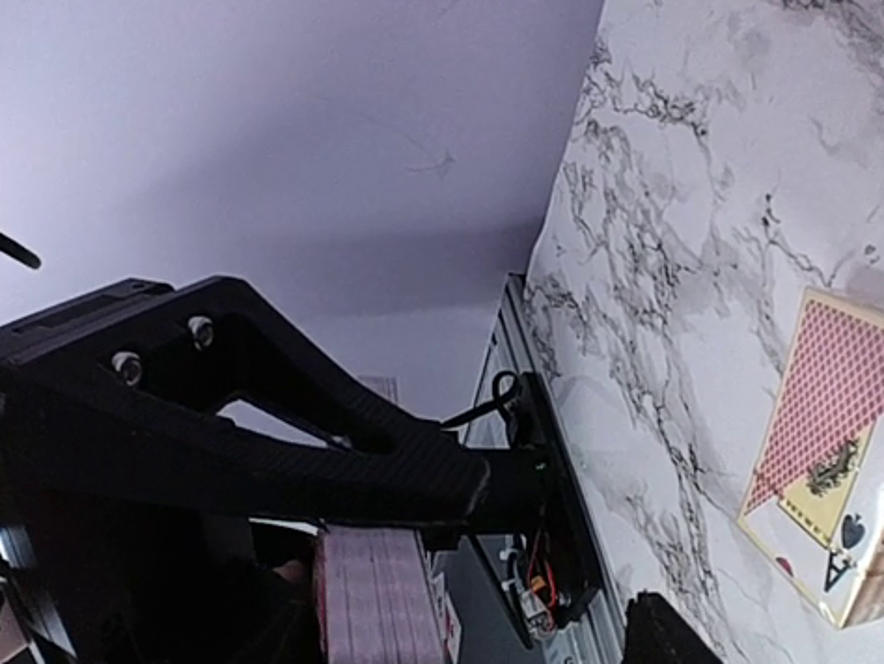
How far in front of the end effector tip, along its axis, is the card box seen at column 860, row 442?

6cm in the pointing direction.

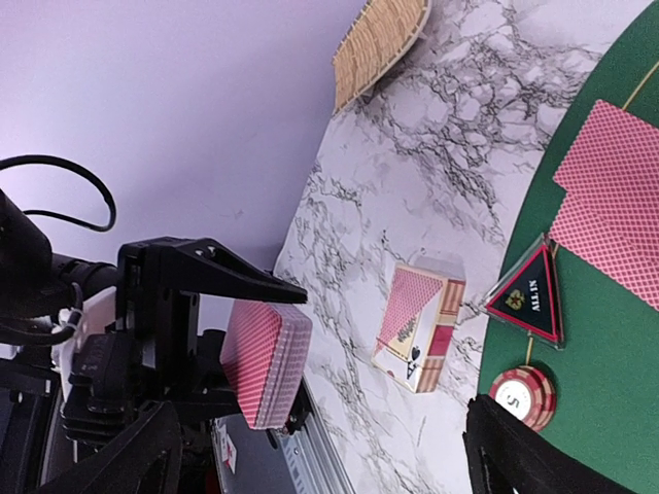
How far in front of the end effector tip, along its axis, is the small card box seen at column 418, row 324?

14cm in the pointing direction.

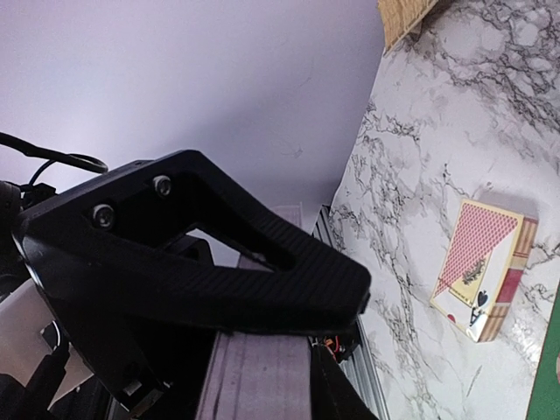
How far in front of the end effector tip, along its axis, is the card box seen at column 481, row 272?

7cm in the pointing direction.

